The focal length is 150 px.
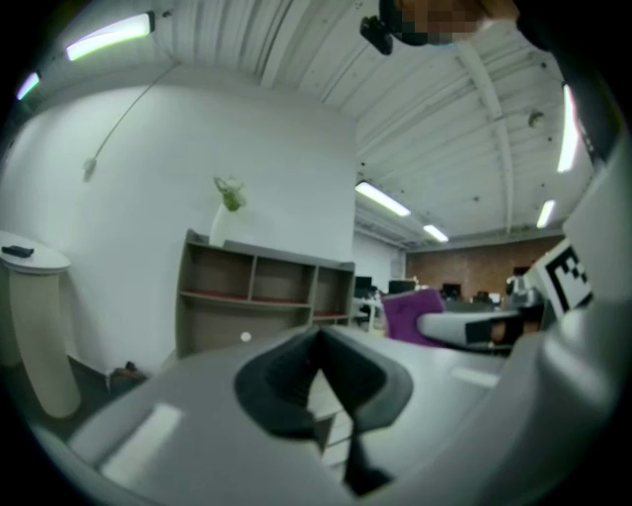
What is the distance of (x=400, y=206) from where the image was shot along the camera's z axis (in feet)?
7.205

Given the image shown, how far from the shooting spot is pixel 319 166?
99.7 centimetres

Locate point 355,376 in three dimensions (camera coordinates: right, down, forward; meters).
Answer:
(0.020, 0.066, 0.065)

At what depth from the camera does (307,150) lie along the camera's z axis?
0.961 metres

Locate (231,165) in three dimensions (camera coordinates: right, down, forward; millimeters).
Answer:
(-491, -502, 710)

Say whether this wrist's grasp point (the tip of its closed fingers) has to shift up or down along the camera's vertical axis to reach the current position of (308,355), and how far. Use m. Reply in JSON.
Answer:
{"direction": "down", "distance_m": 0.019}

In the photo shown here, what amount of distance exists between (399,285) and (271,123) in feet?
10.095

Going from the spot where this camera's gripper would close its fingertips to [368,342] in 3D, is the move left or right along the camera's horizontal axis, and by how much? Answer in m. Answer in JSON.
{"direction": "right", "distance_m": 0.021}

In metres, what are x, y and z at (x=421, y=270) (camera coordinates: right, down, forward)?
(4.051, 0.677, 5.101)

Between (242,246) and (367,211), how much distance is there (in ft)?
10.572

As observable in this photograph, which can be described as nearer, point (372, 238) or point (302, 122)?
point (302, 122)

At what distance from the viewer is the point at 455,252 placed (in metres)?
4.142

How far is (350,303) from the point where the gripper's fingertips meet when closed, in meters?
0.800

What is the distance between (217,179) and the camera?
53.7cm

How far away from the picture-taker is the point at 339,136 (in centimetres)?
113.7

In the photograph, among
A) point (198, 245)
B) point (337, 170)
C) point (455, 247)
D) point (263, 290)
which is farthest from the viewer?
point (455, 247)

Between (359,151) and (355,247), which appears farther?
(355,247)

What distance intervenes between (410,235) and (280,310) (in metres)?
4.809

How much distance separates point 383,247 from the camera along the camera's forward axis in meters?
5.159

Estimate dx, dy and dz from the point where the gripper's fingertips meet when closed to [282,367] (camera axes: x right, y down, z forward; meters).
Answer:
(-0.025, 0.005, -0.046)

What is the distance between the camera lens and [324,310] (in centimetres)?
88.3

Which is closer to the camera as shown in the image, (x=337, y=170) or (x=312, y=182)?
(x=312, y=182)

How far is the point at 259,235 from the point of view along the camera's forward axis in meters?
0.767

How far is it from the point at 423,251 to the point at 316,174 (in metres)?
5.821

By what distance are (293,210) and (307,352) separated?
2.815 feet

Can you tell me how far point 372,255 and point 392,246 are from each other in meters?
1.202

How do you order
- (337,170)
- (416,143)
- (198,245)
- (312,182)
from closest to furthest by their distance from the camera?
(198,245), (312,182), (337,170), (416,143)
